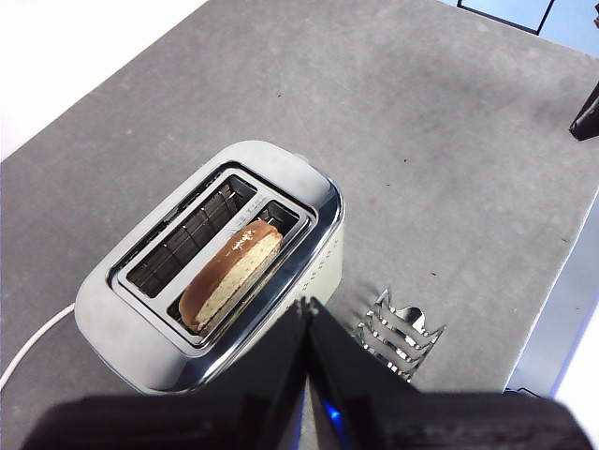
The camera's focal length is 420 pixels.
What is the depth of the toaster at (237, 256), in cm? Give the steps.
Physical span ≈ 25.0 cm
Edge pixels: (111, 368), (327, 177)
Apparent span = √((327 − 111)² + (368 − 177)²) = 288 px
Distance from the camera = focal length × physical span / apparent span = 420 × 25.0 / 288 = 36.5 cm
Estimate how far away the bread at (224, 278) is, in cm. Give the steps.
Physical span ≈ 9.9 cm
Edge pixels: (184, 322), (273, 226)
Apparent span = √((273 − 184)² + (322 − 226)²) = 131 px
Distance from the camera = focal length × physical span / apparent span = 420 × 9.9 / 131 = 31.7 cm
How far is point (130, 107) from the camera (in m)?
0.73
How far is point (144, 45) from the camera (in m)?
0.82
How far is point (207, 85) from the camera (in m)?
0.75
